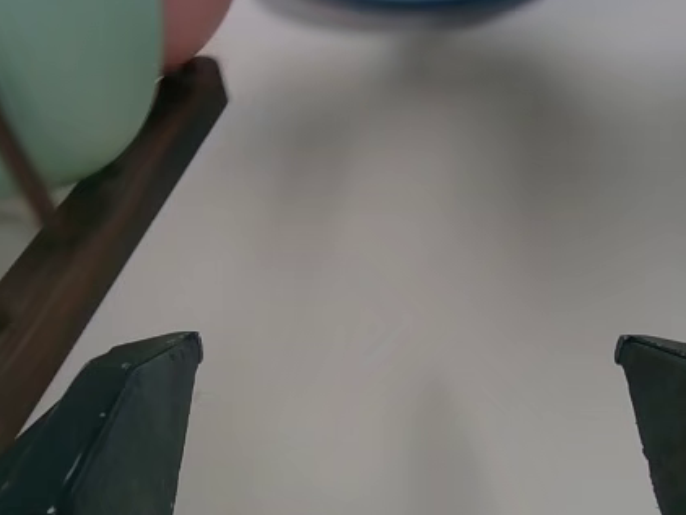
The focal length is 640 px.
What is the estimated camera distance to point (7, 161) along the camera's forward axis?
0.628 ft

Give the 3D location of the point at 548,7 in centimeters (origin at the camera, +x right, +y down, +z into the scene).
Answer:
(10.3, -12.5, 32.5)

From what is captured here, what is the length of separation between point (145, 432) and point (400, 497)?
0.095 metres

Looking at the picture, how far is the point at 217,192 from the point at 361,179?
5.6 centimetres

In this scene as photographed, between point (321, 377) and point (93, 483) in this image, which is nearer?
point (93, 483)

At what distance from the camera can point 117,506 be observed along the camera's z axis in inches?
2.66

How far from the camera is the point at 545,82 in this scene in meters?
0.279

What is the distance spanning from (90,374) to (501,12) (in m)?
0.305

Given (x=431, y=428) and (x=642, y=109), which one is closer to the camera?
(x=431, y=428)

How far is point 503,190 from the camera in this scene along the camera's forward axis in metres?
0.232

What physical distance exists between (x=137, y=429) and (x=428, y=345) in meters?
0.123

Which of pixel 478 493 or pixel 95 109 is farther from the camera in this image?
pixel 95 109

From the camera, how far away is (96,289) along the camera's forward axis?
0.208m

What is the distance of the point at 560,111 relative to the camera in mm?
263

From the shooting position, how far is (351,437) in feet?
0.552

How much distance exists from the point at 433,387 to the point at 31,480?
0.423 ft

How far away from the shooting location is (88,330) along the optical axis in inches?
8.12

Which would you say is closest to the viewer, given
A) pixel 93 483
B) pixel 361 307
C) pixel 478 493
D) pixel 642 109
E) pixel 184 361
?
pixel 93 483

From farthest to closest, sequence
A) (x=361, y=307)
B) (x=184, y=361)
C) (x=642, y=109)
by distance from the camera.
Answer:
(x=642, y=109) → (x=361, y=307) → (x=184, y=361)

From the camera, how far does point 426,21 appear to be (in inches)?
12.87

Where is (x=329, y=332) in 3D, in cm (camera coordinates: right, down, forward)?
(-0.4, 2.3, 19.5)

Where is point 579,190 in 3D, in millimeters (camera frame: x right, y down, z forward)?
(84, -24, 227)

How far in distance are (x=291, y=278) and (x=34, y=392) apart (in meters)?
0.084
